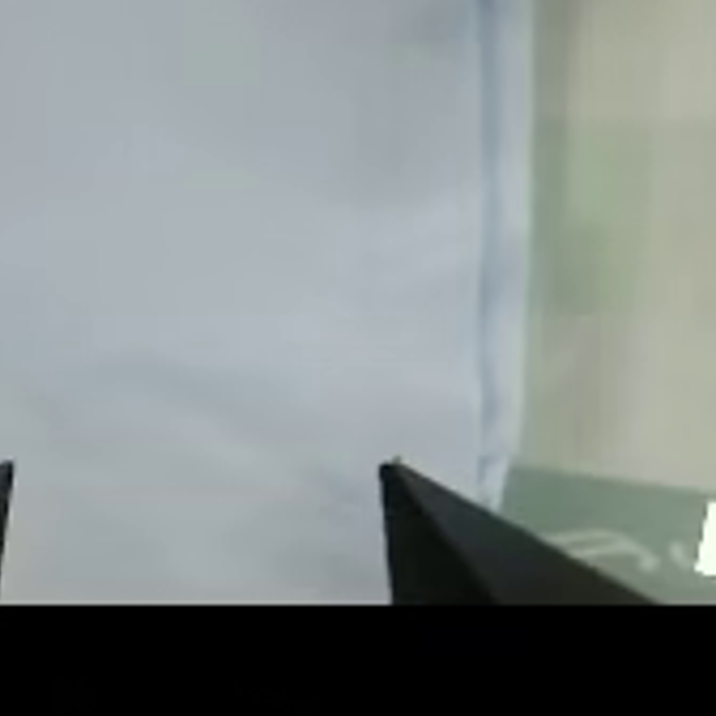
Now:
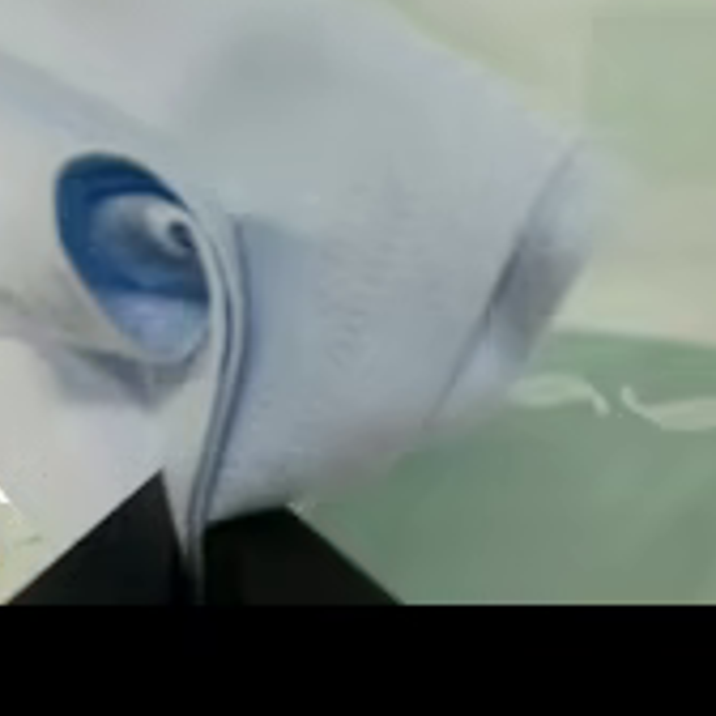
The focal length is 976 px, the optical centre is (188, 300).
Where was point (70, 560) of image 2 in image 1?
on the gripper
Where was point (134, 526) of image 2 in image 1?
on the gripper
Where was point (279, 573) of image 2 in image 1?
on the gripper
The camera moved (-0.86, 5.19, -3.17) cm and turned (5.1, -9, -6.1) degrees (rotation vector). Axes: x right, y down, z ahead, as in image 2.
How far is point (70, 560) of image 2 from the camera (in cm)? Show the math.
Match in image 1: it moves with the camera, so can't triangulate
Depth by eye ~ 14.5 cm
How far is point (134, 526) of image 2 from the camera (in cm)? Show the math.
Match in image 1: it moves with the camera, so can't triangulate
Depth by eye ~ 15.9 cm
